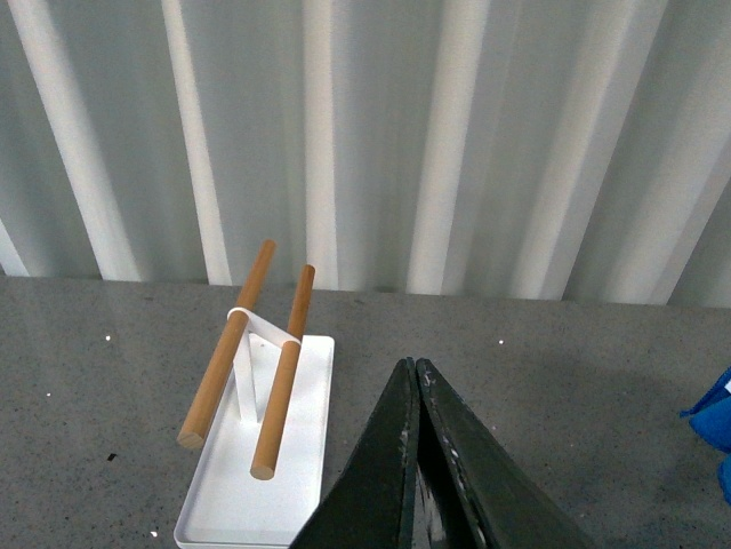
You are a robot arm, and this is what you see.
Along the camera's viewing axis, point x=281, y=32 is 20.1 inches out.
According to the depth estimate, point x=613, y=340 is 23.5 inches from the camera.
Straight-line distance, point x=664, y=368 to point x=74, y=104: 30.0 inches.
